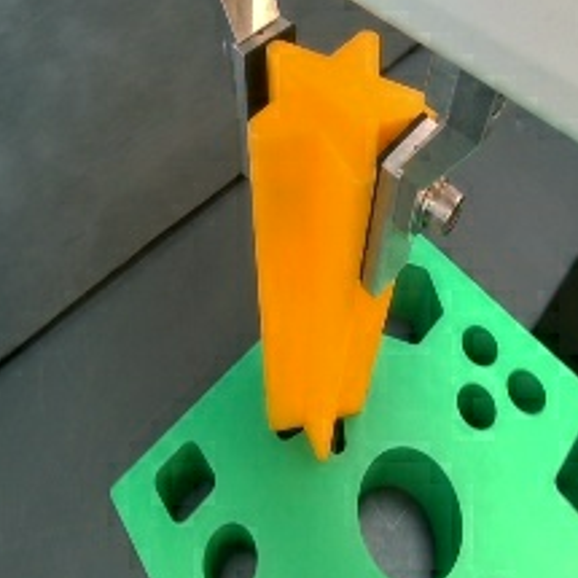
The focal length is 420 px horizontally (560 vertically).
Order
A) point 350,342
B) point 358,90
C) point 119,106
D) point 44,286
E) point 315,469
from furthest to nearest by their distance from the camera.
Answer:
point 119,106, point 44,286, point 315,469, point 350,342, point 358,90

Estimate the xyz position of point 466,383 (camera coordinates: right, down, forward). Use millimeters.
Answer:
(104, 41, 244)

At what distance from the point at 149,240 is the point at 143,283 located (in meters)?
0.031

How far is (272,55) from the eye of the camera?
12.8 cm

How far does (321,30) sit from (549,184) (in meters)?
0.266

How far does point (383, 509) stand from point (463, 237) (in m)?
0.197

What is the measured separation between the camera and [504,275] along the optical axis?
0.343m

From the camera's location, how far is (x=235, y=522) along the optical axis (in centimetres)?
21.2

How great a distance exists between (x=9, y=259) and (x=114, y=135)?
105mm

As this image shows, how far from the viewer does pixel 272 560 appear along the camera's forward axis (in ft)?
0.668

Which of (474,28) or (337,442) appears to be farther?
(337,442)

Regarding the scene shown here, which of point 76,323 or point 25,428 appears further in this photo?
point 76,323

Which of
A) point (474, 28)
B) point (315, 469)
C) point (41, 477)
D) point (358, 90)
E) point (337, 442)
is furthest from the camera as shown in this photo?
point (41, 477)

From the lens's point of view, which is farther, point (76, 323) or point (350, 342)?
point (76, 323)

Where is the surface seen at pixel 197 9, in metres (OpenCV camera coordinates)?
(-0.080, -0.184, 0.370)

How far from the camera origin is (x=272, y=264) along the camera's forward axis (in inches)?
5.77

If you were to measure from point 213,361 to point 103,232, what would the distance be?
123mm

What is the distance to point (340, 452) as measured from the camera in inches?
9.40

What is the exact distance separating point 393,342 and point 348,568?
10.2cm

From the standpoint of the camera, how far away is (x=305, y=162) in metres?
0.122

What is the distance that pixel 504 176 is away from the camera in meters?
0.399

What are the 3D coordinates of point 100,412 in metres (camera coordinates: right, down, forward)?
(-0.132, 0.065, 0.294)

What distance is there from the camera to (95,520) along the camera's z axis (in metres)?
0.261
